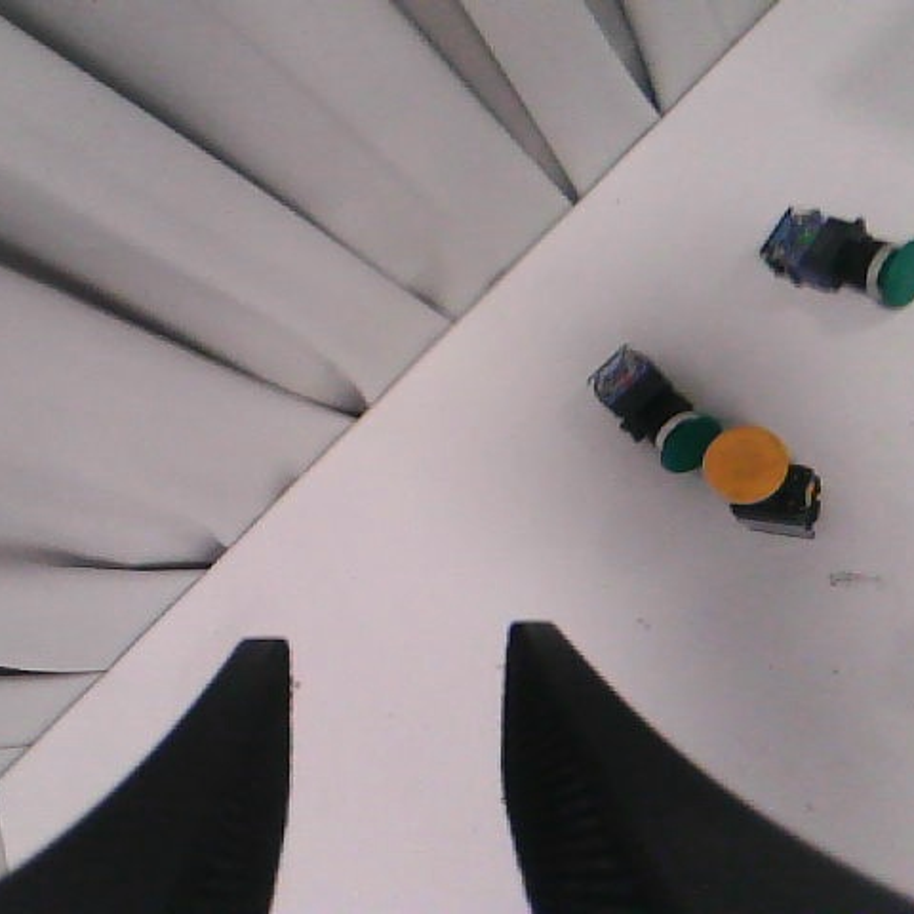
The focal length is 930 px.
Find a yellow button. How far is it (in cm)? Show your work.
Pixel: (747, 461)
Endpoints: (717, 436), (774, 492)
Apparent size = √((774 - 717)² + (492 - 436)²) = 80 px
Real size ≈ 3.7 cm
Distance from the camera = focal length · real size / apparent size = 930 · 3.7 / 80 = 43.0 cm
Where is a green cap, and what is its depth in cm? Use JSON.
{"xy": [907, 267], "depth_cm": 47.4}
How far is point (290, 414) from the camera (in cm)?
63.3
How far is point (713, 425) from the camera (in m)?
0.51
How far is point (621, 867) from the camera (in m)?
0.07
